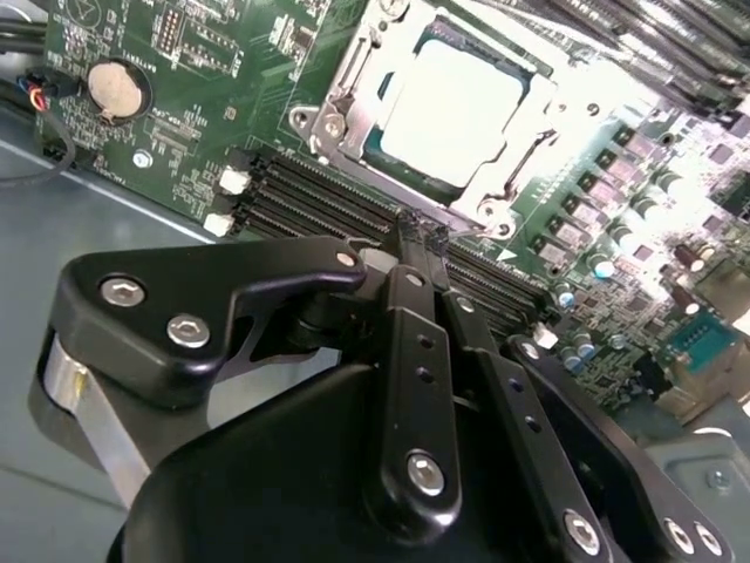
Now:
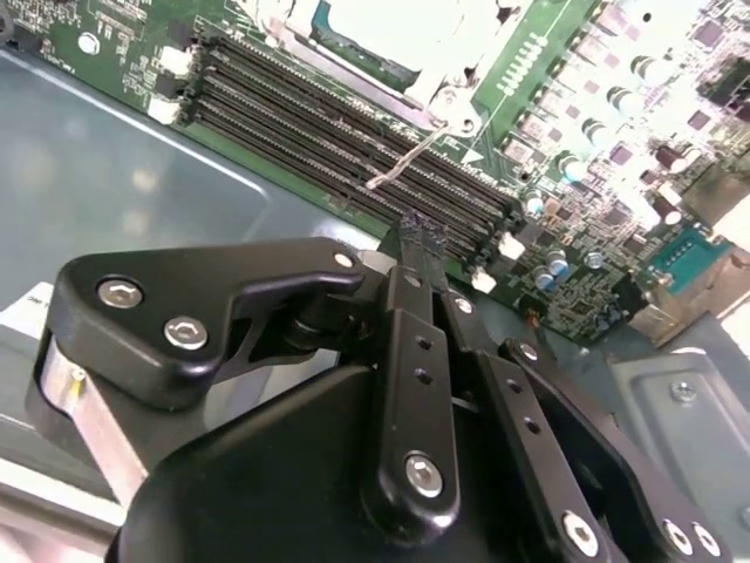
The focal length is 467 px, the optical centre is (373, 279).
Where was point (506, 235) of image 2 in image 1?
[540, 326]
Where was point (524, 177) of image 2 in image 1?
[554, 272]
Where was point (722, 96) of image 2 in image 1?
[733, 204]
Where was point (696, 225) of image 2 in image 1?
[710, 310]
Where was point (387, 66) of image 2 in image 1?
[431, 180]
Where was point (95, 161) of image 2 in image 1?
hidden
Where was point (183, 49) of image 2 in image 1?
[242, 172]
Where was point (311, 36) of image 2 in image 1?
[361, 158]
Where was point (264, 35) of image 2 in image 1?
[316, 155]
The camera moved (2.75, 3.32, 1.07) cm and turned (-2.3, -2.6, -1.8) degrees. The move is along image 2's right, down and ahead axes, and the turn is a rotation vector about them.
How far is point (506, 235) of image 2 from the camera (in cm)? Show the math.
In image 1: (540, 326)
Lens distortion: small
Without the rotation = (540, 326) rotated by (2.3, 2.6, 1.8) degrees = (562, 313)
Parallax in y = 313 − 235 = 78 px
Pixels from centre = 313 − 279 = 34 px
Depth = (focal length × move down − pixels from centre × move ahead) ÷ parallax = (467 × 3.32 − 34 × 1.07) ÷ 78 = (1550.44 − 36.38) ÷ 78 = 1514.06 ÷ 78 = 19.4 cm
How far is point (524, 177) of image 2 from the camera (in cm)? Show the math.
In image 1: (554, 272)
Lens distortion: small
Without the rotation = (554, 272) rotated by (2.3, 2.6, 1.8) degrees = (579, 259)
Parallax in y = 259 − 177 = 82 px
Pixels from centre = 259 − 279 = -20 px
Depth = (focal length × move down − pixels from centre × move ahead) ÷ parallax = (467 × 3.32 − (-20) × 1.07) ÷ 82 = (1550.44 − (-21.4)) ÷ 82 = 1571.84 ÷ 82 = 19.2 cm
